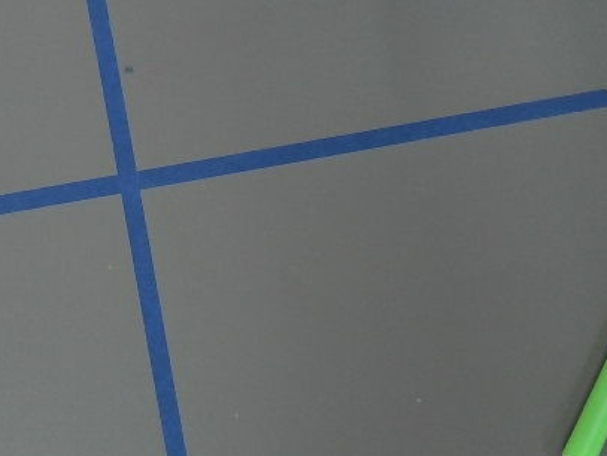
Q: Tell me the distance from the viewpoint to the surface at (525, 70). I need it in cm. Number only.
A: 37
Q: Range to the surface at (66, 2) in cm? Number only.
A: 35
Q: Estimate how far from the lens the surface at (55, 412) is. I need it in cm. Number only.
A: 35
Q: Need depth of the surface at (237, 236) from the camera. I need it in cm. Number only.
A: 36
